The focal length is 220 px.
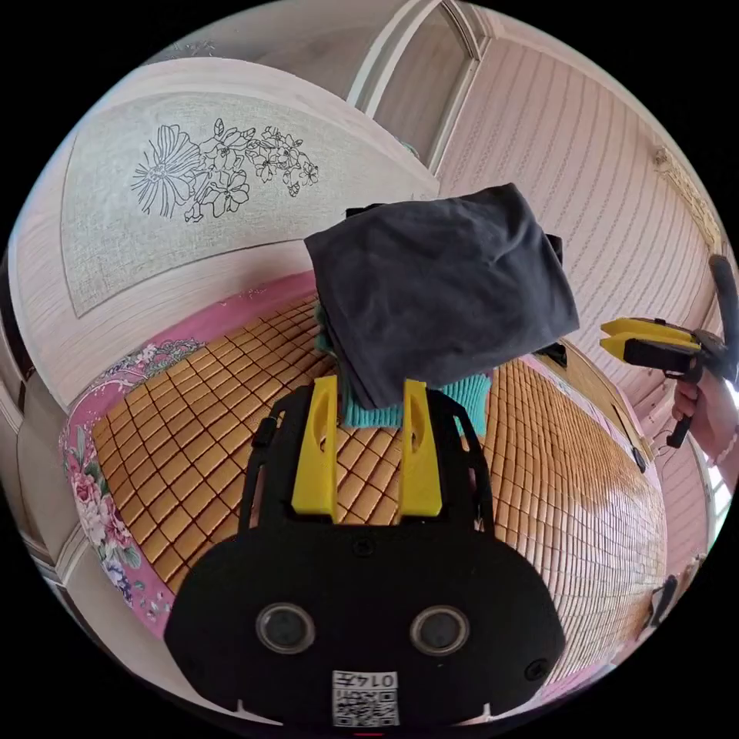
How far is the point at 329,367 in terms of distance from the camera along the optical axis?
0.316 metres
